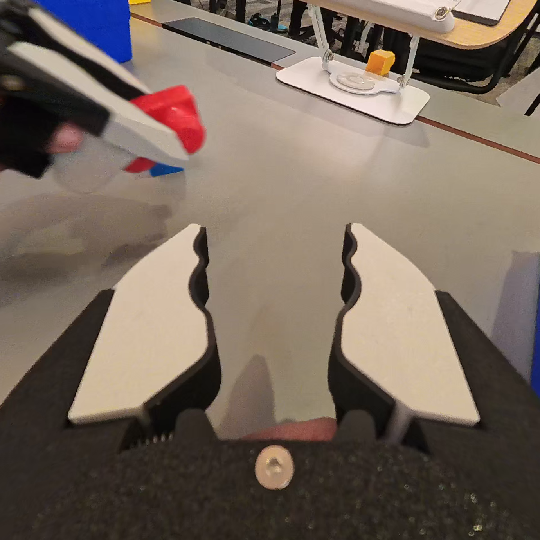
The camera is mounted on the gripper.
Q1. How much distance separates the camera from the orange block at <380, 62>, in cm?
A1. 52.7 centimeters.

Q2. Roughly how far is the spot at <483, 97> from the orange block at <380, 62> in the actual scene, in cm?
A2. 289.1 centimeters.

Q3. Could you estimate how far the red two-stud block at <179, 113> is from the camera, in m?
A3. 0.192 meters.

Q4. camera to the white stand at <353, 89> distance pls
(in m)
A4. 0.468 meters.

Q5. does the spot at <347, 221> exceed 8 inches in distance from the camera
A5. Yes.

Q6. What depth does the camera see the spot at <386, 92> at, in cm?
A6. 48.5 centimeters.

